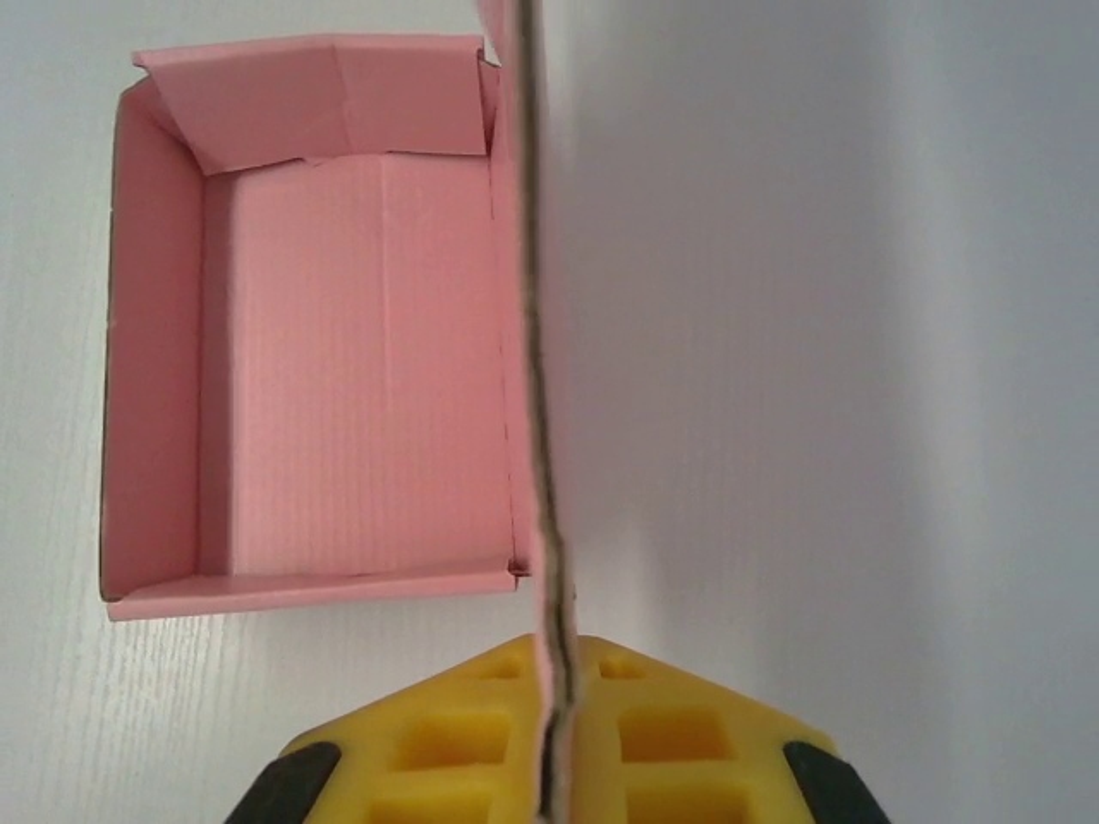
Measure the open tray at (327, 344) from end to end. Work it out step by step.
Actual size ≈ 15.8 cm
Edges: (286, 39), (318, 601)
Size in the image = √((318 - 286)² + (601 - 39)²) = 563 px
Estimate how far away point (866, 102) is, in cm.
23.9
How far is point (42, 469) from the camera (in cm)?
20.8
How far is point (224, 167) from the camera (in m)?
0.22
